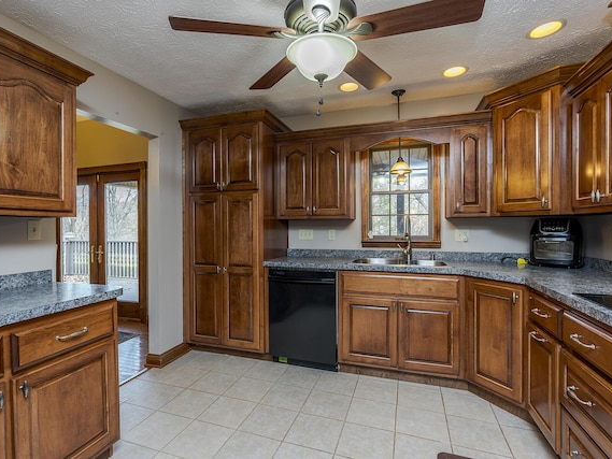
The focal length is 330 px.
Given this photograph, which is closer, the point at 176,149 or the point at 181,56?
the point at 181,56

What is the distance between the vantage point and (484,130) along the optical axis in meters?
2.76

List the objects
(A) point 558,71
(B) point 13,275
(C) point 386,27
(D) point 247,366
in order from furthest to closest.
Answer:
(D) point 247,366 > (A) point 558,71 > (B) point 13,275 > (C) point 386,27

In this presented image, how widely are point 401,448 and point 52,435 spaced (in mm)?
1780

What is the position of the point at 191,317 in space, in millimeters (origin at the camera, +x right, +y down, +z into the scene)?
(-1159, 894, 3265)

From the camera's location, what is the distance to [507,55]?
2380 millimetres

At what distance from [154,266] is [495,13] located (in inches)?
124

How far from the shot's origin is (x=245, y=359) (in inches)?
123

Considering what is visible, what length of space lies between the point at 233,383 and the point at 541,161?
2860mm

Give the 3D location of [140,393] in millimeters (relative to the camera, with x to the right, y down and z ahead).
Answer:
(-1275, 1265, 2462)

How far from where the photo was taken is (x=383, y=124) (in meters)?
3.00

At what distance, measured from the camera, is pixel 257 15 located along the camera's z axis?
6.13 feet

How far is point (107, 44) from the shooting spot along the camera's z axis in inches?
84.0

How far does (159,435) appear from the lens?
1.96 metres

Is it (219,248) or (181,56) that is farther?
(219,248)

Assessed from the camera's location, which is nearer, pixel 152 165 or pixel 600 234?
pixel 600 234

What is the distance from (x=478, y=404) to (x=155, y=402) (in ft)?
7.64

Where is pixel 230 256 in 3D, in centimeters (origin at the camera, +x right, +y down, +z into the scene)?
(-73, 26, 312)

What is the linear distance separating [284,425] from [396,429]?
0.71 metres

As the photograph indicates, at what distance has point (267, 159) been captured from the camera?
10.3 feet

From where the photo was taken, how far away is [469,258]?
10.2 feet

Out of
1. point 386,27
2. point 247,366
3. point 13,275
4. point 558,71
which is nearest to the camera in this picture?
point 386,27

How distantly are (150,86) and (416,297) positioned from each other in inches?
113
